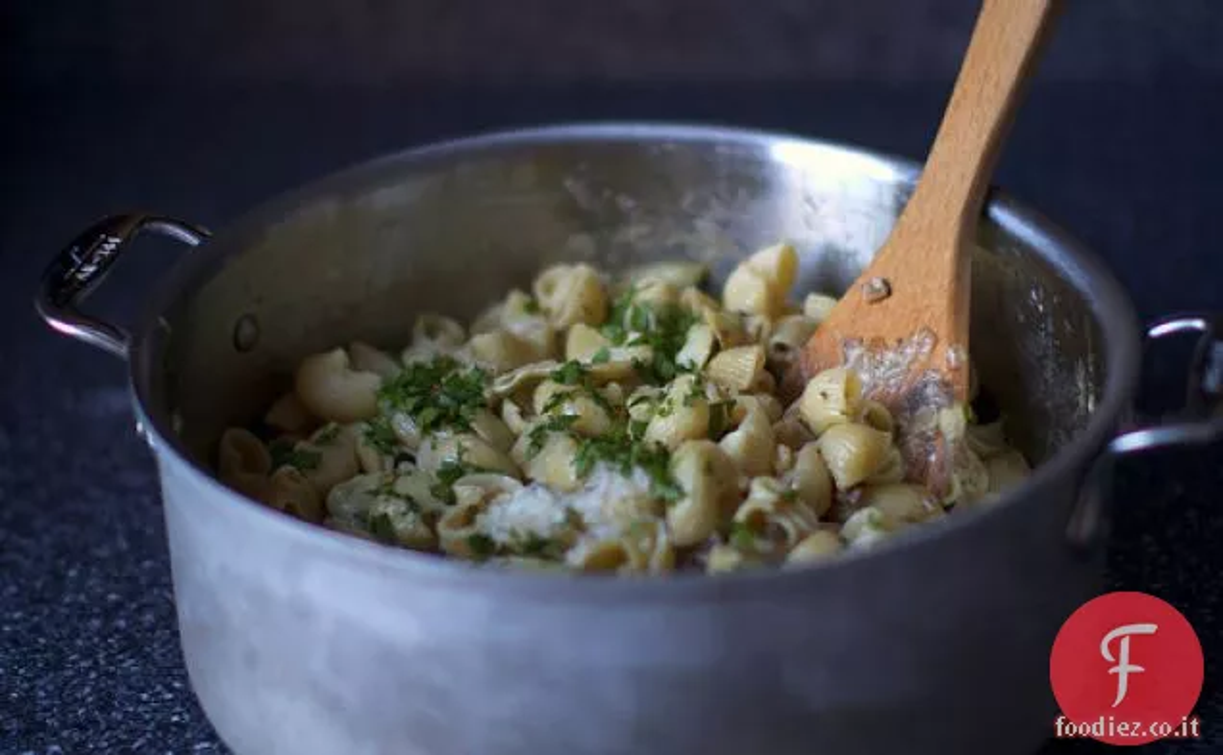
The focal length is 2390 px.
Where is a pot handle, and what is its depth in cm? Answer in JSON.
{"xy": [95, 269], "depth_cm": 70.0}
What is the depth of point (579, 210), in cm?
82.6
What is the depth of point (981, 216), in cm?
74.1
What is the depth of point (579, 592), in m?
0.560
